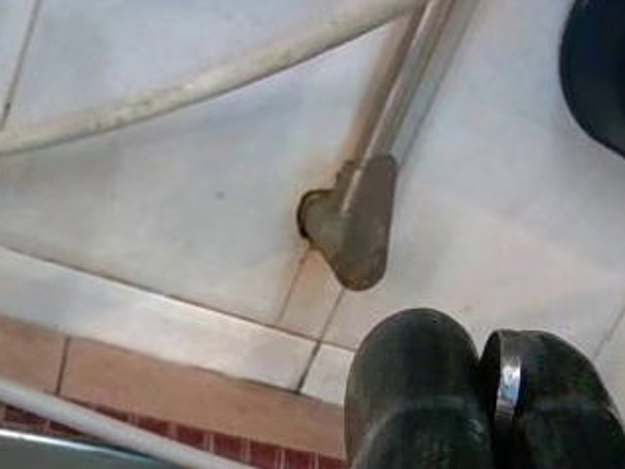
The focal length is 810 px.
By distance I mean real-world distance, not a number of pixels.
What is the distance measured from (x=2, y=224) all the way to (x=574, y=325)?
338mm

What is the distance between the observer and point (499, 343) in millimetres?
87

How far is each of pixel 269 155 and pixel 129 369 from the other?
0.132 m

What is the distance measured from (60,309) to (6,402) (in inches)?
3.08

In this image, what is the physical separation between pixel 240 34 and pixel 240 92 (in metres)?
0.027

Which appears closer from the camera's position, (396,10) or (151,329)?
(396,10)

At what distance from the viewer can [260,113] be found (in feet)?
1.367

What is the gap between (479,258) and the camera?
47.2 cm

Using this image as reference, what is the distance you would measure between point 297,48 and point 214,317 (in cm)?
16.4

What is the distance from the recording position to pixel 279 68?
35.9 cm

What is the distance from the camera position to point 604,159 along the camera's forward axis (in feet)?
1.542

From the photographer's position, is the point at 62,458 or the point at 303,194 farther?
the point at 303,194

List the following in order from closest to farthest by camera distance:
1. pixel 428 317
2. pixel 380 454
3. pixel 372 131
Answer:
pixel 380 454 → pixel 428 317 → pixel 372 131

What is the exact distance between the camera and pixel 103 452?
1.196ft

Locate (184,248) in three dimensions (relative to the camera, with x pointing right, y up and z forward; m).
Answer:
(-0.065, -0.009, 0.432)

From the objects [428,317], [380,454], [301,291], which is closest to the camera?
[380,454]

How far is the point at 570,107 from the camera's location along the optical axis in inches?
17.80

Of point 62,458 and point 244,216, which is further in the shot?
point 244,216

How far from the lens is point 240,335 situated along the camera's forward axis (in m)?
0.454

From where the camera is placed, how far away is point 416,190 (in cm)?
44.9

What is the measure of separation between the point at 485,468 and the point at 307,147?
36.9 cm

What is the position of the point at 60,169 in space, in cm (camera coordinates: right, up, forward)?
(-11.8, 2.9, 40.5)

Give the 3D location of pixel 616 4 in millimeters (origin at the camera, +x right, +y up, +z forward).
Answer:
(158, 119, 412)
